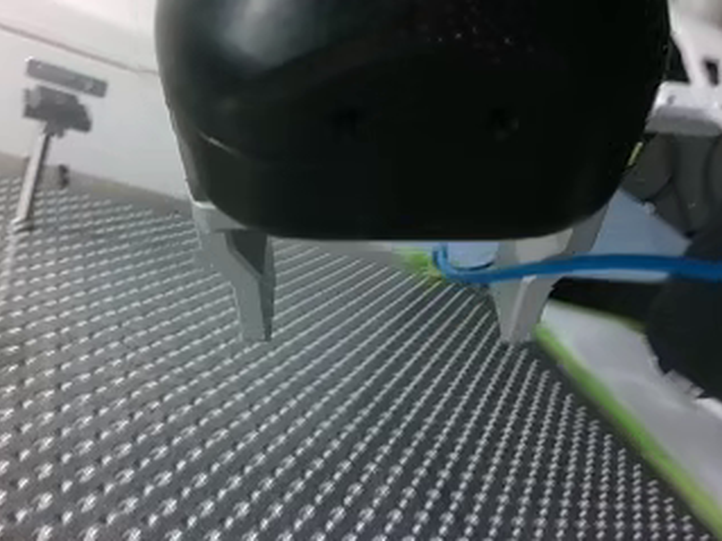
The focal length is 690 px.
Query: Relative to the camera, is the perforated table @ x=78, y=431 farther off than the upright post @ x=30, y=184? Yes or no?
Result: No
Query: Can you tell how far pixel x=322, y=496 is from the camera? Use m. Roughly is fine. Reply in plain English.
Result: It's 0.40 meters away.
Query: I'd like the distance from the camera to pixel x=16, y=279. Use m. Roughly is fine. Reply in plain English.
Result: 0.47 meters or so.
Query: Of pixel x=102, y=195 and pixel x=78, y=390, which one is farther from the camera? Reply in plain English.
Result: Pixel x=102, y=195, it's more distant.
